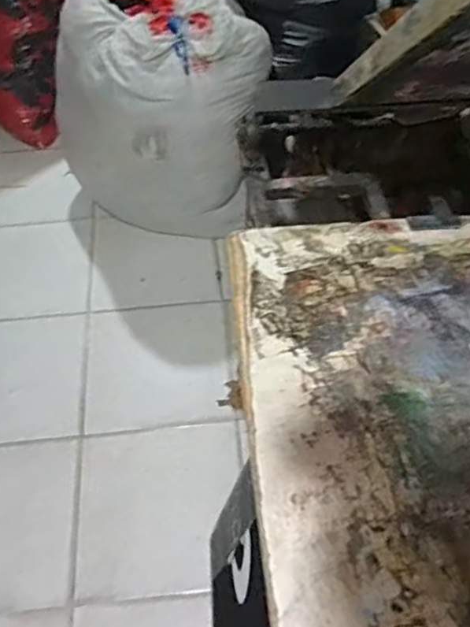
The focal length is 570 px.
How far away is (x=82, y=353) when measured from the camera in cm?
163.9

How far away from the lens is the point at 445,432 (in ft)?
2.139

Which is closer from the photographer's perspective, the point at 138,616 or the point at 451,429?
the point at 451,429

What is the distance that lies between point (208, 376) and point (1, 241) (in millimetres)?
831

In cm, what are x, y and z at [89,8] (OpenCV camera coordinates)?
(-38.4, -80.4, 150.8)

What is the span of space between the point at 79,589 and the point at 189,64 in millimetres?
1261

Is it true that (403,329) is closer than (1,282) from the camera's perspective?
Yes

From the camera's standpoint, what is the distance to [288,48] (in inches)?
66.62

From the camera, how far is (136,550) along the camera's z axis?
1.299 meters

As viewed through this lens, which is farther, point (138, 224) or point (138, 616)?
point (138, 224)

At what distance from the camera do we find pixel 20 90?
6.954ft

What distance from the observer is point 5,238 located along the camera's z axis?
1831mm

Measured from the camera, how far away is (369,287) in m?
0.777

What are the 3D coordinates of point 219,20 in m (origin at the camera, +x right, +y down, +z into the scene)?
(-0.040, -0.735, 1.436)

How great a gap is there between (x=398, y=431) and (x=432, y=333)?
0.150 m

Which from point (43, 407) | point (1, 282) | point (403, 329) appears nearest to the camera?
point (403, 329)

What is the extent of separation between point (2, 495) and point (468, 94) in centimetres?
127.5

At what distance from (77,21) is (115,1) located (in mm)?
122

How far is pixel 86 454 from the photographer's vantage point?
1.413 metres

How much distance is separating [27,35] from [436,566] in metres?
2.065

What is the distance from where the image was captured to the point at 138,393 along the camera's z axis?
1587 mm

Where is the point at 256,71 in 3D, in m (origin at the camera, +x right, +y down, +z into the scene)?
(0.054, -0.620, 1.469)

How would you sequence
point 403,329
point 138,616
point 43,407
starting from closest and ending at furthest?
1. point 403,329
2. point 138,616
3. point 43,407
